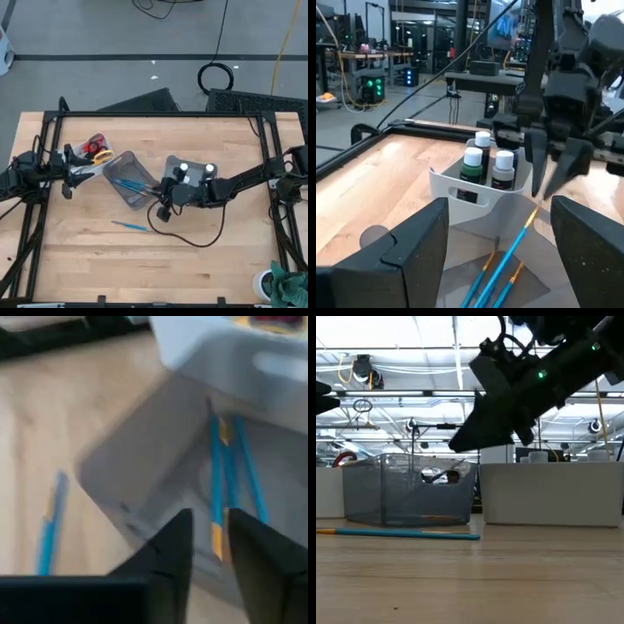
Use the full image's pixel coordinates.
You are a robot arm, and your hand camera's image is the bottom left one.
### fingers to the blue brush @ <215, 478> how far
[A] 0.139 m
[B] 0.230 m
A

